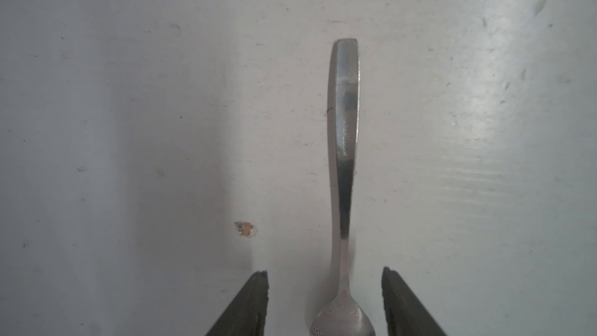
remaining gripper advance to the silver spoon near column 342, row 320? (in mm) Just the number.
11
Vertical misalignment, gripper frame, to the silver spoon near column 342, row 320: how much and which way? (in mm) Just the number. Positive means down.
50
How far should you strafe to line up with the silver spoon near column 342, row 320? (in mm) Just the number. Positive means right.
15
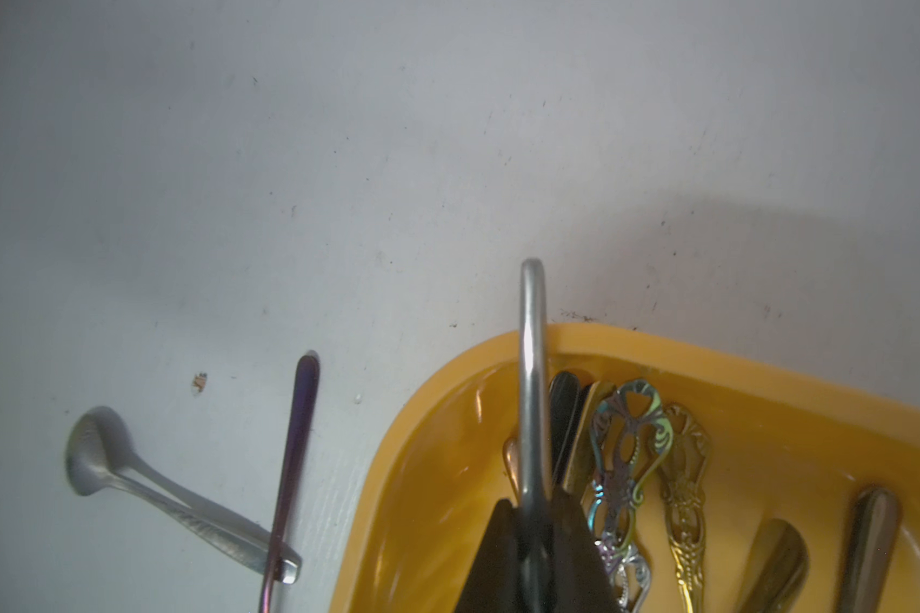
remaining gripper advance to the plain silver spoon near column 92, row 474? (in mm) Just the number.
73
How far should you strafe to line up with the plain silver spoon near column 92, row 474? (in mm) Just the number. Use signs: + is right.
-228
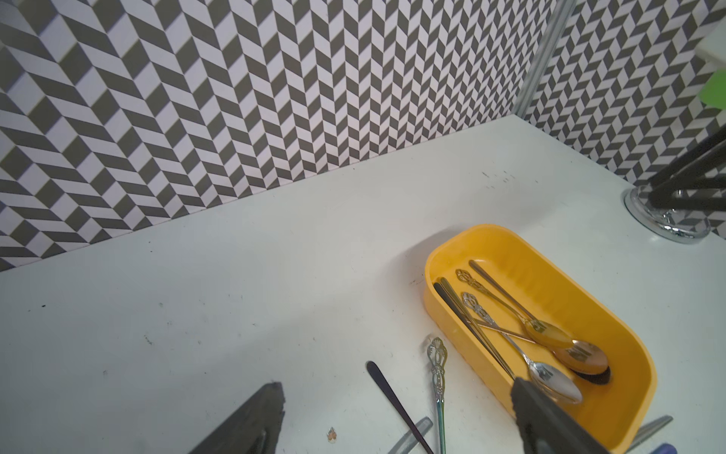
remaining gripper advance to the silver spoon near column 553, row 382? (in mm) Just the number.
130
How far should you strafe to line up with the silver spoon near column 553, row 382? (in mm) Just the number. Count right as positive.
190
